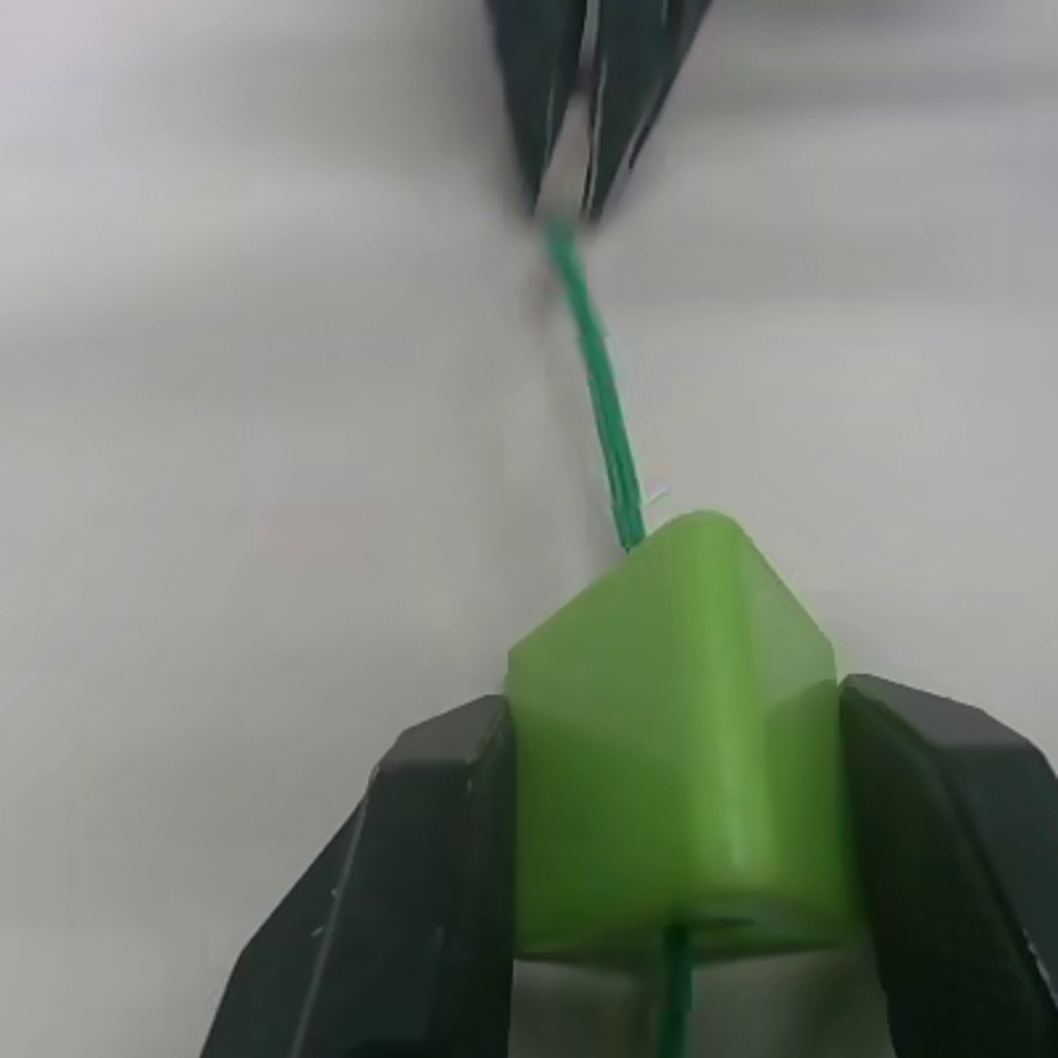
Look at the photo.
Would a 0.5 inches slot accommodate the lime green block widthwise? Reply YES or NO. NO
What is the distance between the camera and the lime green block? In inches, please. Approximately 3.1 inches
